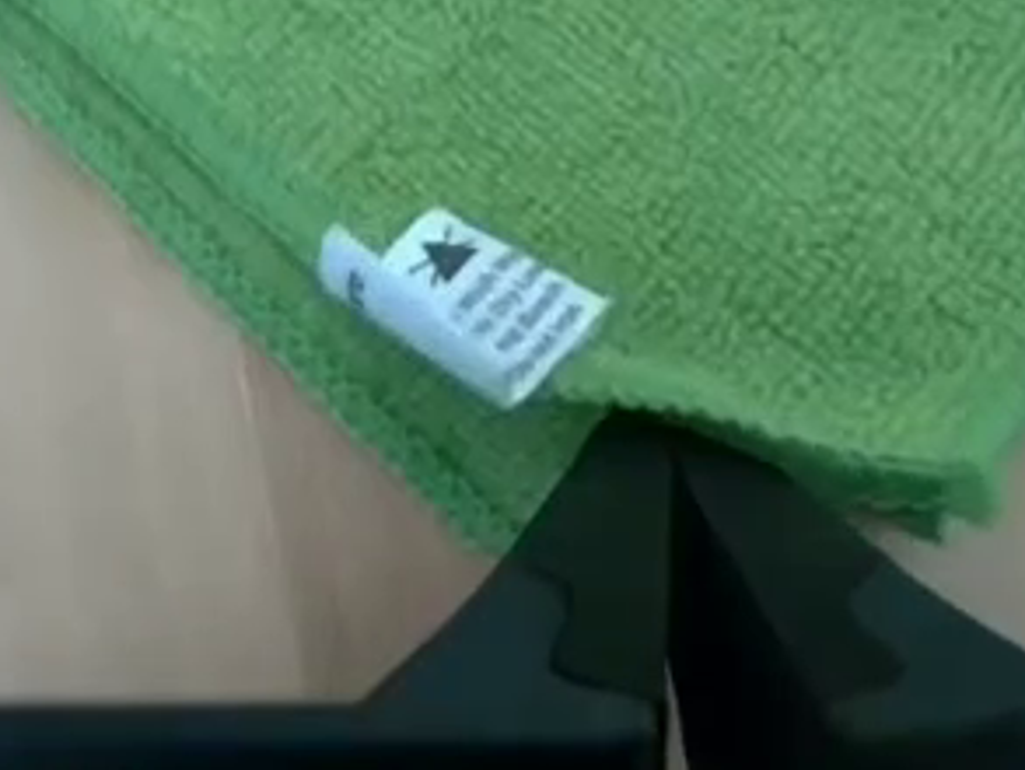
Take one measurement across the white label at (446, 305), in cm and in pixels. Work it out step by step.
Actual span ~ 1.3 cm
Opposite edges: (421, 351), (486, 235)
Span in the image = sqrt((486 - 421)**2 + (351 - 235)**2) = 133 px
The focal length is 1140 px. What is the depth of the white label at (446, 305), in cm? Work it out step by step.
Depth = focal length * actual span / span in the image = 1140 * 1.3 / 133 = 11.1 cm
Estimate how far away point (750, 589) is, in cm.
7.0
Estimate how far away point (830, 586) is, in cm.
6.8
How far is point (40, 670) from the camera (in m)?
0.105
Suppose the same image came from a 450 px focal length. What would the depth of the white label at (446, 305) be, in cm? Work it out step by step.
Depth = focal length * actual span / span in the image = 450 * 1.3 / 133 = 4.4 cm
